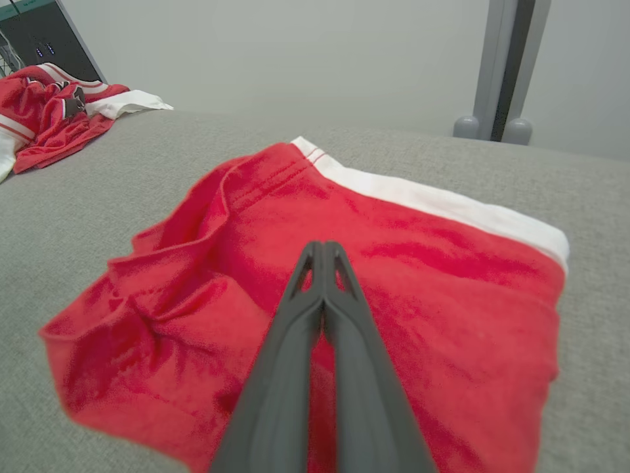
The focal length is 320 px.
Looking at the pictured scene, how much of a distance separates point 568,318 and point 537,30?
44.6cm

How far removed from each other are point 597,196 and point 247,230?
22.0cm

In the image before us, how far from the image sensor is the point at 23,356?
0.180 meters

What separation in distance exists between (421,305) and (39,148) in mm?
472

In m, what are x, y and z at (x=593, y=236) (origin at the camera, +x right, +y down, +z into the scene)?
(0.155, 0.000, 0.169)

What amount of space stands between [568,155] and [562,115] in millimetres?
281

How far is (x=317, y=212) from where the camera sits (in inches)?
6.03

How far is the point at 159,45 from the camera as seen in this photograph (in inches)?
29.16

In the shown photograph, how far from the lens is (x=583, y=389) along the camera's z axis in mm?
118

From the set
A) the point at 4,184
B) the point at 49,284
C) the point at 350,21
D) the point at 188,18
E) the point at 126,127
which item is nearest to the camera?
the point at 49,284

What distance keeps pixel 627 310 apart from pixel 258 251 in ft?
0.552

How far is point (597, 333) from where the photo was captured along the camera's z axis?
0.432 ft

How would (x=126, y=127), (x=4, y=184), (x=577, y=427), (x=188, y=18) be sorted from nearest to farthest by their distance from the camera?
(x=577, y=427) < (x=4, y=184) < (x=126, y=127) < (x=188, y=18)

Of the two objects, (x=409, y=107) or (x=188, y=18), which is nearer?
(x=409, y=107)

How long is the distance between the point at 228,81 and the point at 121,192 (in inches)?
20.57

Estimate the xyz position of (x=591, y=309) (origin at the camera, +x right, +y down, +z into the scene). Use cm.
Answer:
(12.7, 3.4, 14.0)

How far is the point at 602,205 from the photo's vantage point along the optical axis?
18.8cm

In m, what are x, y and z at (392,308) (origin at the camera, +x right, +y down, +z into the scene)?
(0.028, 0.025, 0.113)

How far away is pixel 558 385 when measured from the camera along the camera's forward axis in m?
0.121

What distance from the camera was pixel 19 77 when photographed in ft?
1.230

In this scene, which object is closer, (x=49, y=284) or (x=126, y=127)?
(x=49, y=284)

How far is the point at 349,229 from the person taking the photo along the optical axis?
14.6 centimetres

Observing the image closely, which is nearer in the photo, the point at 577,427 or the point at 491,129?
the point at 577,427
